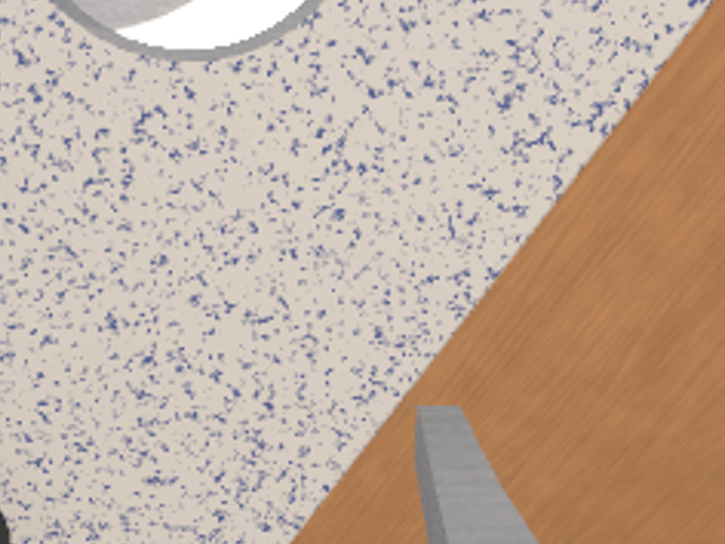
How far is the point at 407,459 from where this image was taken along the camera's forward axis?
1.499 m

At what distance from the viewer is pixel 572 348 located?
1.432 metres

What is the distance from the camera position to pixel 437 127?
349 millimetres

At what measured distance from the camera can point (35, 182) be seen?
1.134ft

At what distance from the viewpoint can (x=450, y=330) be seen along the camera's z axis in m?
0.388

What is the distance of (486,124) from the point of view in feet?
1.149
